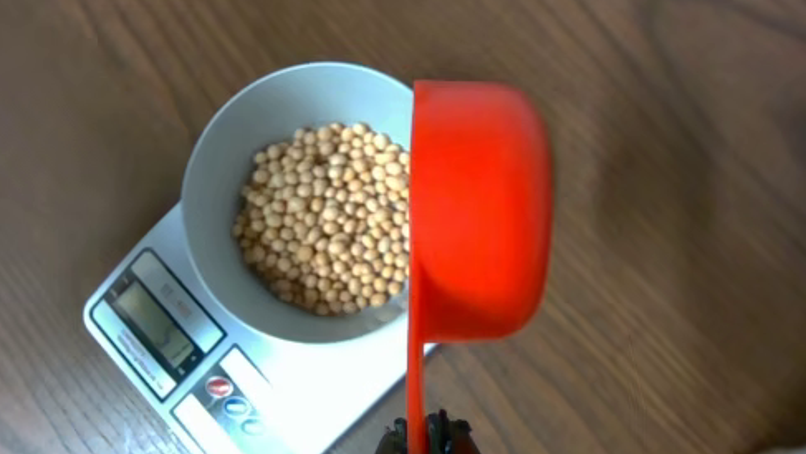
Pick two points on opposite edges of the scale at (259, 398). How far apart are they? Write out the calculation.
Physical size: about 15.1 cm
Edges: (149, 232), (342, 433)
Apparent size = sqrt((342 - 149)^2 + (433 - 232)^2) = 279 px
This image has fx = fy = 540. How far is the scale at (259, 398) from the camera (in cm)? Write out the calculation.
Distance from the camera = focal length * physical size / apparent size = 540 * 15.1 / 279 = 29.2 cm
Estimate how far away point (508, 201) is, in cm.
10.0
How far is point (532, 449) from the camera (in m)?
0.288
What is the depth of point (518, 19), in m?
0.306
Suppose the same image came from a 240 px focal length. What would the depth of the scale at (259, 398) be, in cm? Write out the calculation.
Distance from the camera = focal length * physical size / apparent size = 240 * 15.1 / 279 = 13.0 cm
